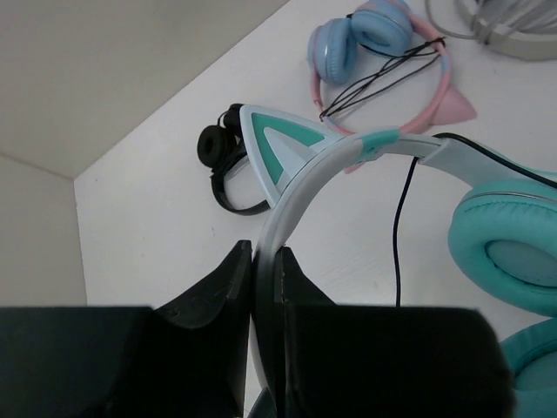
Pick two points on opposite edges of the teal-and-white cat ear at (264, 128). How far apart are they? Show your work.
True span ≈ 4.1 cm
Endpoints: (242, 106), (302, 167)
Span in the image = √((302 − 242)² + (167 − 106)²) = 86 px
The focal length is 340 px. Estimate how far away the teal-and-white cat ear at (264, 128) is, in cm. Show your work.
Depth = focal length × true span ÷ span in the image = 340 × 4.1 ÷ 86 = 16.2 cm
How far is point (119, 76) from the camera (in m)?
0.61
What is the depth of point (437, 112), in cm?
41.3
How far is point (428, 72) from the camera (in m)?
0.45
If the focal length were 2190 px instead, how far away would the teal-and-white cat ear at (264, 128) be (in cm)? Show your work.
Depth = focal length × true span ÷ span in the image = 2190 × 4.1 ÷ 86 = 104.4 cm
